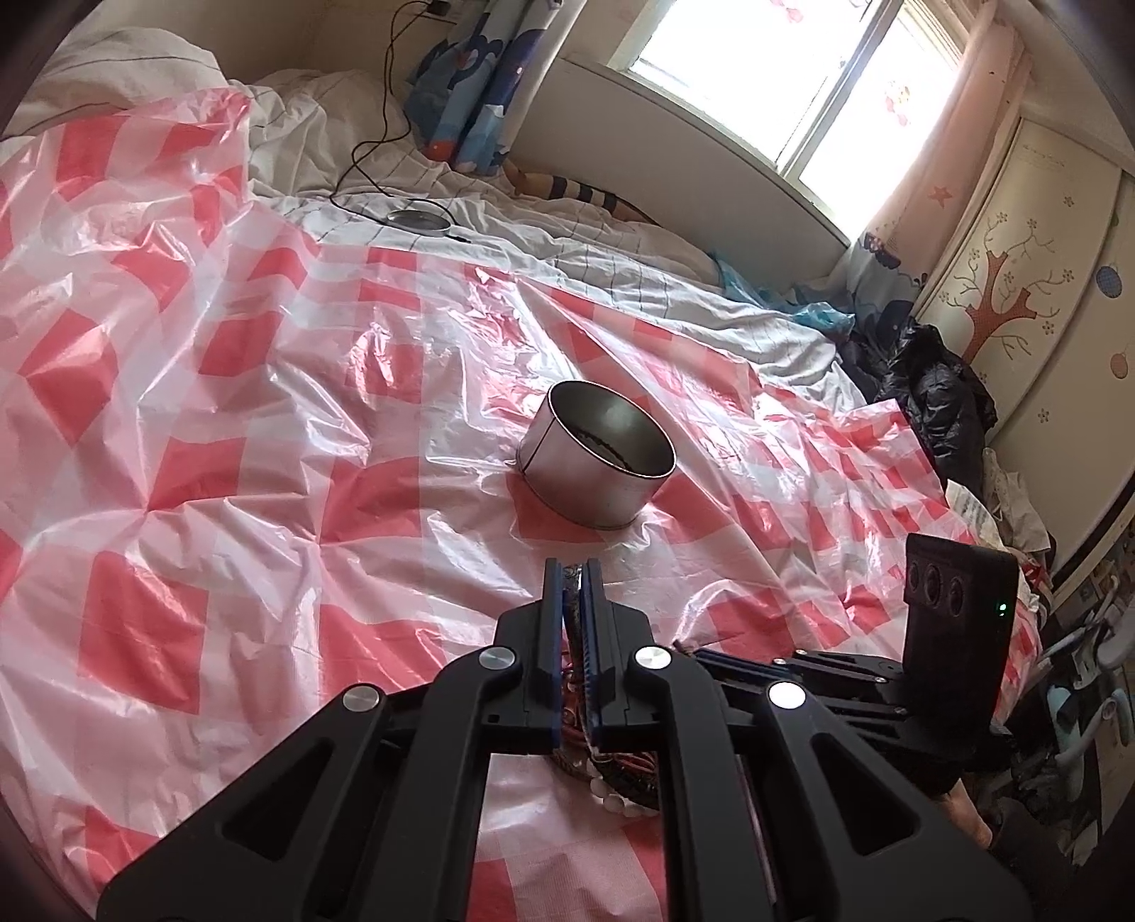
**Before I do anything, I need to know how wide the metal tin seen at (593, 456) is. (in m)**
0.087 m

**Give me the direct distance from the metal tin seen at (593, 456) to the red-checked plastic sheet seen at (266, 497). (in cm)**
18.0 cm

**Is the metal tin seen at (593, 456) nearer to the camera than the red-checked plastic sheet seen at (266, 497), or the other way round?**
the red-checked plastic sheet

